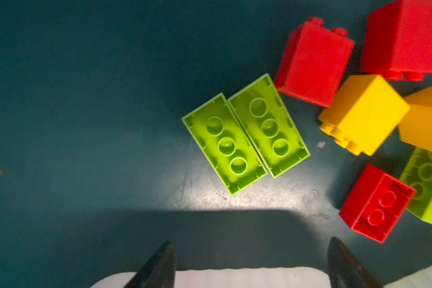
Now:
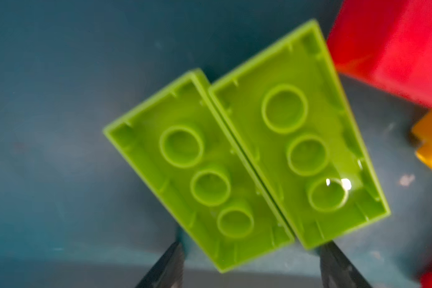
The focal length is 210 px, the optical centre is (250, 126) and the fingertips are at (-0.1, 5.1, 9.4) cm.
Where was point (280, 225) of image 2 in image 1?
[260, 165]
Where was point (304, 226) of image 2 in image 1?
[272, 166]
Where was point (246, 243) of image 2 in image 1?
[244, 181]
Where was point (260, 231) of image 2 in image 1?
[251, 174]
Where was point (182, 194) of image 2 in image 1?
[213, 150]
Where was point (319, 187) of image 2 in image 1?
[277, 144]
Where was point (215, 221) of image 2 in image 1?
[228, 165]
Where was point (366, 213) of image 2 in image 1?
[300, 156]
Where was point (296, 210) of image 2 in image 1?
[267, 160]
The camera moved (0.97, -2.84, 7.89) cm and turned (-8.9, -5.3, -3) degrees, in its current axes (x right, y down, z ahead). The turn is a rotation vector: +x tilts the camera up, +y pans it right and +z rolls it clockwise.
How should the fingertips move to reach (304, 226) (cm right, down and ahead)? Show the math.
Same point in image 1: (272, 166)
Lens distortion: small
Corrected for the turn = (272, 166) rotated by (8.9, 5.3, 3) degrees = (290, 135)
Disparity in y = 135 - 226 = -91 px
Pixels from centre = 135 - 126 = 9 px
Depth = (focal length * move down - pixels from centre * move ahead) / disparity = (210 * (-2.84) - 9 * 7.89) / (-91) = (-596.4 - 71.01) / (-91) = -667.41 / (-91) = 7.3 cm
Right of the camera ≈ 1.9 cm
Down from the camera ≈ 3.2 cm
From the fingertips = (right, down, depth) - fingertips = (1.9, 3.2, 7.3) - (-0.1, 5.1, 9.4) = (2.0, -1.9, -2.1) cm
Between the fingers? no
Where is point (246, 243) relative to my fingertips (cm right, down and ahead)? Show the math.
Same point in image 1: (244, 181)
Lens distortion: small
Corrected for the turn = (244, 181) rotated by (8.9, 5.3, 3) degrees = (261, 147)
Disparity in y = 147 - 243 = -96 px
Pixels from centre = 147 - 126 = 21 px
Depth = (focal length * move down - pixels from centre * move ahead) / disparity = (210 * (-2.84) - 21 * 7.89) / (-96) = (-596.4 - 165.69) / (-96) = -762.09 / (-96) = 7.9 cm
Right of the camera ≈ -0.1 cm
Down from the camera ≈ 4.1 cm
From the fingertips = (right, down, depth) - fingertips = (-0.1, 4.1, 7.9) - (-0.1, 5.1, 9.4) = (0.0, -1.0, -1.5) cm
Between the fingers? maybe
